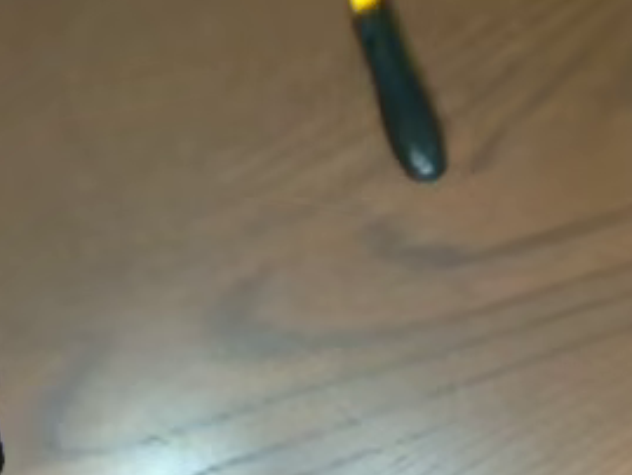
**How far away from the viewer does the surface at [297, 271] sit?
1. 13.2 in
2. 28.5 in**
1.

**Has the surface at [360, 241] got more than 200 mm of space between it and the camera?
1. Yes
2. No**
1.

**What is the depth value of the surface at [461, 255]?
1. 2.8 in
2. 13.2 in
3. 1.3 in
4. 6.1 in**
2.

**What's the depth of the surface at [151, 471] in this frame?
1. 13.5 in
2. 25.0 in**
1.

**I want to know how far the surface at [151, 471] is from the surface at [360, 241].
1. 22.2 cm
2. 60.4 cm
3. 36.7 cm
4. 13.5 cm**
4.

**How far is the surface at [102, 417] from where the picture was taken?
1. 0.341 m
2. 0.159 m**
1.

